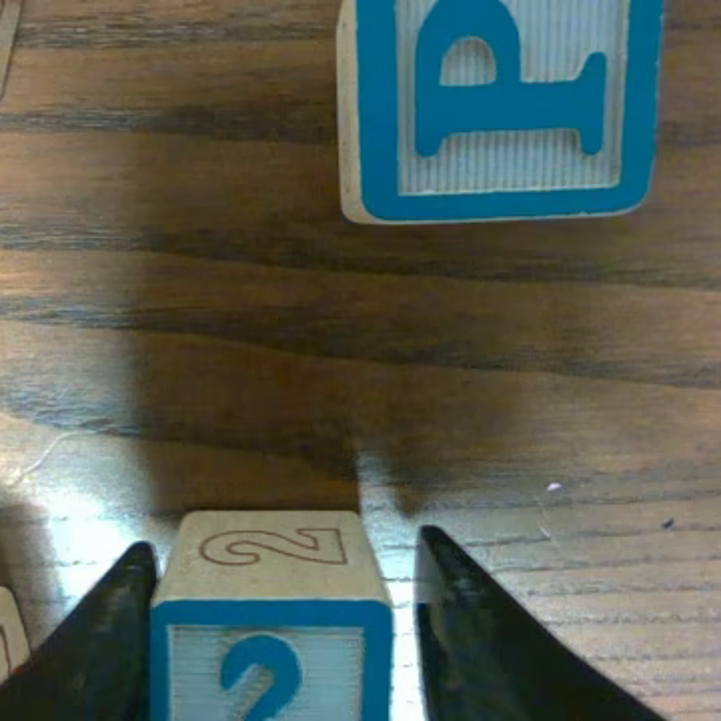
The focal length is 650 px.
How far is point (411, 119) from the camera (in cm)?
6.5
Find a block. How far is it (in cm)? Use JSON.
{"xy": [271, 621], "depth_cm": 7.7}
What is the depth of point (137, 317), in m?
0.101
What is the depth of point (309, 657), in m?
0.078
